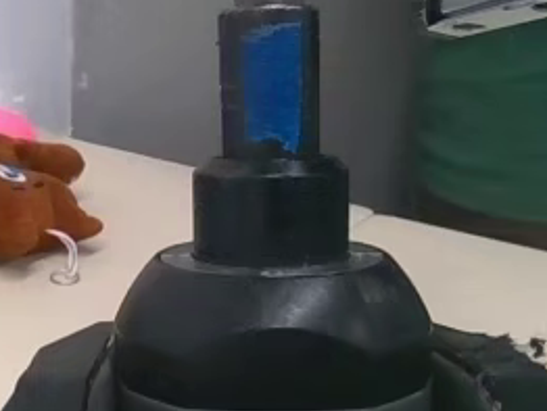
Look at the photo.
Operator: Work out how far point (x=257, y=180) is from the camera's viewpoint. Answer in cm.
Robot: 7.8 cm
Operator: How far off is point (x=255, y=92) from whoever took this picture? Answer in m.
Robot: 0.080 m
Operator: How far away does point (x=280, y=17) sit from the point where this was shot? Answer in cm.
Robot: 7.9 cm
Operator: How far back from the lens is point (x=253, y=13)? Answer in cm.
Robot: 7.9 cm
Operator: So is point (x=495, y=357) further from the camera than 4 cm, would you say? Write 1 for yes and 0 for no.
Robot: 1
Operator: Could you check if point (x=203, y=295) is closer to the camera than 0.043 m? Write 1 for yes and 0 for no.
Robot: 0
